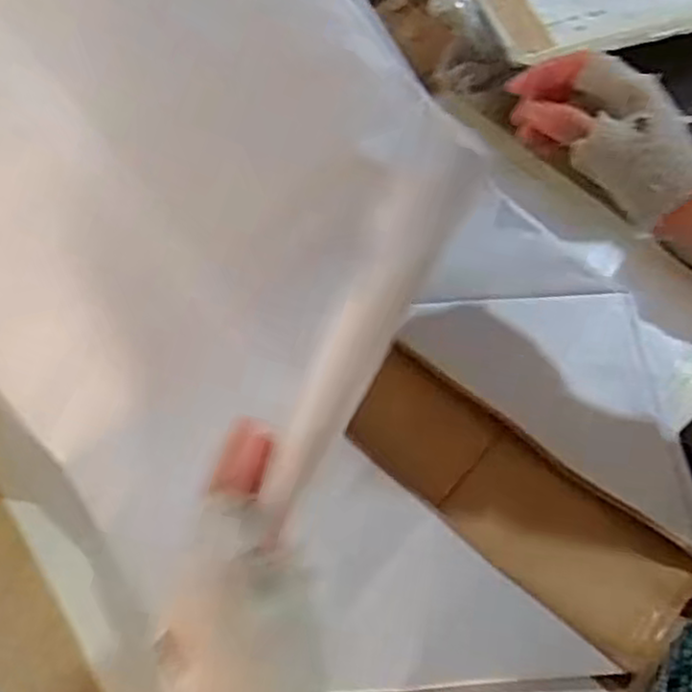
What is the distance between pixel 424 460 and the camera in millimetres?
489

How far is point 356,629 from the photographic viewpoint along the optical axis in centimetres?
45.1

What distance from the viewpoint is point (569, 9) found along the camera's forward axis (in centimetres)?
63.9

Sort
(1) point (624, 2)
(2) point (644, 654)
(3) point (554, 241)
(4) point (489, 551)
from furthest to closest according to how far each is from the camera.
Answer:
(1) point (624, 2)
(3) point (554, 241)
(4) point (489, 551)
(2) point (644, 654)

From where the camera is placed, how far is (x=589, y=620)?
0.437m

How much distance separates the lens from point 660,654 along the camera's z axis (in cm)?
41.9

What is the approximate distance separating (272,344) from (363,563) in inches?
6.40

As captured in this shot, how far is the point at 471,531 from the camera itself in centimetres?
47.2

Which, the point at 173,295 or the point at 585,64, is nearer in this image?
the point at 585,64

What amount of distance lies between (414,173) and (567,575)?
0.281m

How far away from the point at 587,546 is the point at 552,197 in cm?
29.1

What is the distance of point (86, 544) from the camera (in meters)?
0.507

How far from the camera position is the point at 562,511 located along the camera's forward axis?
1.558 feet

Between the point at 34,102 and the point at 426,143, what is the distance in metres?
0.264

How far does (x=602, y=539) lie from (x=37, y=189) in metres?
0.427

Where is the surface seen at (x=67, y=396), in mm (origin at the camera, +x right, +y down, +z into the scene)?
(-192, 34, 510)

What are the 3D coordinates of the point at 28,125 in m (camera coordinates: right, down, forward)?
(-0.208, -0.145, 0.472)

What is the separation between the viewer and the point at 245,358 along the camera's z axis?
52.6 cm

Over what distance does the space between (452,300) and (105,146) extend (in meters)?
0.269

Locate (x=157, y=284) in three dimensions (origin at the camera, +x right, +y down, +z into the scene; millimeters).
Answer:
(-131, -43, 509)

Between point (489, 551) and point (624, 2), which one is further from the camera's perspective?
point (624, 2)

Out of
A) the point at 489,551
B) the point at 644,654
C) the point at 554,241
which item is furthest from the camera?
the point at 554,241

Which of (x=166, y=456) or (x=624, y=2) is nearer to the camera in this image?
(x=166, y=456)
